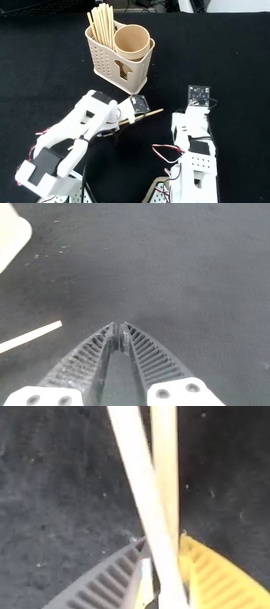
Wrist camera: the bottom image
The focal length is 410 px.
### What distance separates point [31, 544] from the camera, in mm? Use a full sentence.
Seen from the camera, point [31, 544] lies at a depth of 144 mm.

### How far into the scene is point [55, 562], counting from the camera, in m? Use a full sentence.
The range from the camera to point [55, 562] is 0.147 m.

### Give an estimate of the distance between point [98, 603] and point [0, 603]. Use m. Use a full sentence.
Measured point to point, point [98, 603] and point [0, 603] are 0.073 m apart.

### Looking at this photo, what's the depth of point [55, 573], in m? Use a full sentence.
Point [55, 573] has a depth from the camera of 0.149 m.

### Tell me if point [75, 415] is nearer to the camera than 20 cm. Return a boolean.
true

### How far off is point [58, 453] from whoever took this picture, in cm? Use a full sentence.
Point [58, 453] appears at a camera distance of 12.5 cm.

